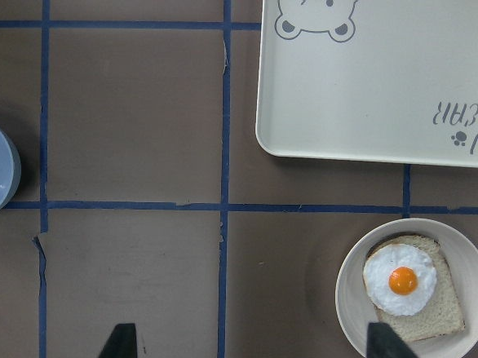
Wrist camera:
The fried egg near (399, 271) stays where it is. Does the plate near (439, 352) need to move up or down in the image to get there? Answer: up
I need the fried egg near (399, 271) lined up with the gripper without moving the gripper. Should I move it left or right, as it appears in the image? Answer: left
Would a straight-line move of 18 cm from the gripper's fingertips be too short to reach the bread near (440, 317)? Answer: yes
Considering only horizontal position, should the plate near (439, 352) be moved right or left to be centred in the frame? Answer: left
